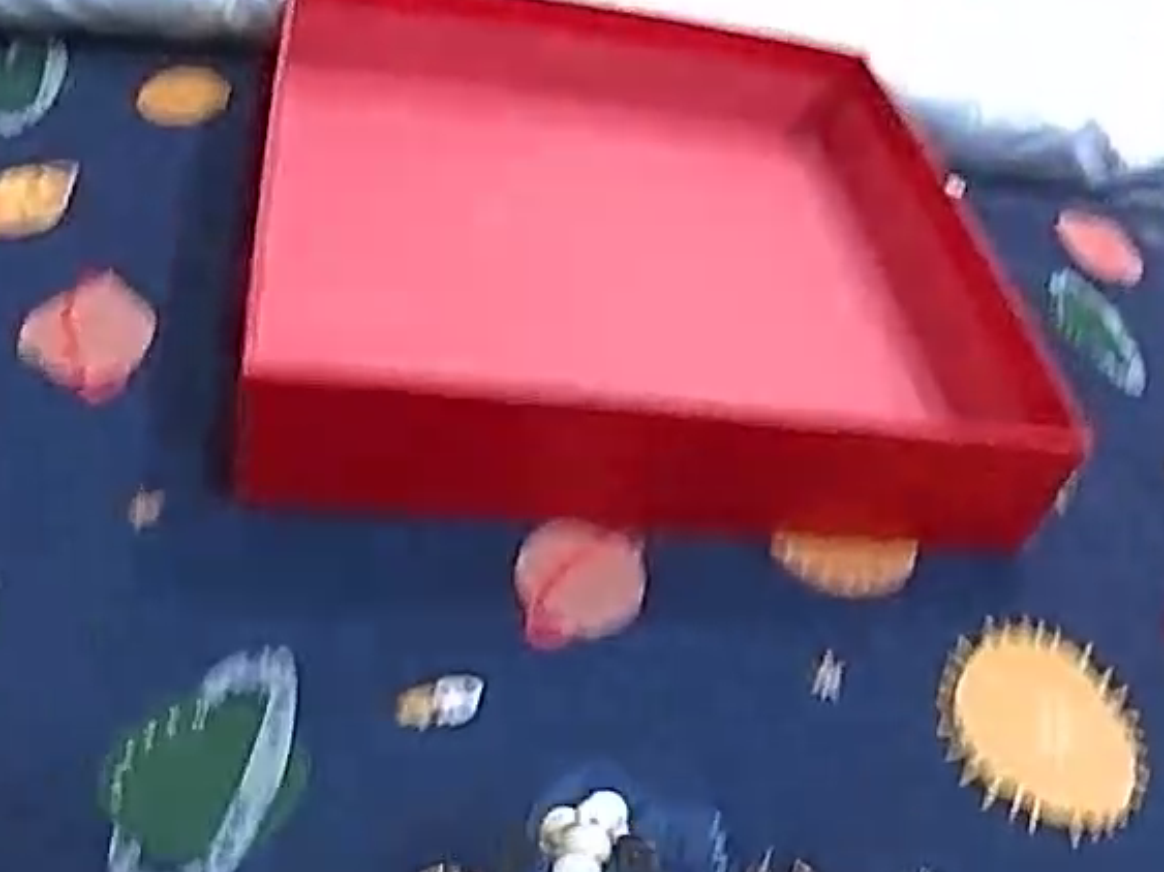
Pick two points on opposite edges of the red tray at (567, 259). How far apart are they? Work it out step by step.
Actual size ≈ 25.5 cm
Edge pixels: (256, 233), (1019, 309)
Apparent size = √((1019 − 256)² + (309 − 233)²) = 767 px
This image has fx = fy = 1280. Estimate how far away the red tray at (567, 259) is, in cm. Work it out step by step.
Depth = focal length × actual size ÷ apparent size = 1280 × 25.5 ÷ 767 = 42.6 cm
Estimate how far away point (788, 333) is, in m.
0.438
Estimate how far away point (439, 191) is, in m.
0.442
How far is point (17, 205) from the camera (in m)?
0.391
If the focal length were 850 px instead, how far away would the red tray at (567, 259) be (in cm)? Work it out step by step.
Depth = focal length × actual size ÷ apparent size = 850 × 25.5 ÷ 767 = 28.3 cm
